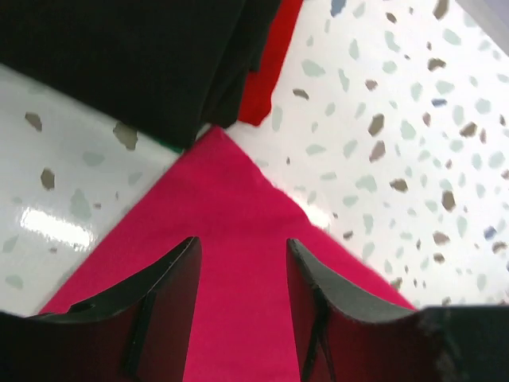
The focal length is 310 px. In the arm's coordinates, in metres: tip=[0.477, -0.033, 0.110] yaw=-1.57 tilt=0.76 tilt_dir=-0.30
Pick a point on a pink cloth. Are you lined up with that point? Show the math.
Pink cloth: at (215, 196)
Going straight down, the gripper lands at: (214, 211)
Error right in the image ~ 0.001 m
Error up in the image ~ 0.012 m
Image right, in the arm's axes = (cos(yaw), sin(yaw)) = (cos(-1.57), sin(-1.57)) = (0.001, -1.000)
Image up, in the arm's axes = (-sin(yaw), cos(yaw)) = (1.000, 0.001)
Move = error right * image right + error up * image up = 0.001 * (0.001, -1.000) + 0.012 * (1.000, 0.001) = (0.012, -0.001) m
Goal = tip + move = (0.477, -0.033) + (0.012, -0.001) = (0.489, -0.034) m
Length of the move = sqrt(0.012**2 + (-0.001)**2) = 0.012 m
Lined up (within 0.02 m)? 0.012 < 0.02, so yes
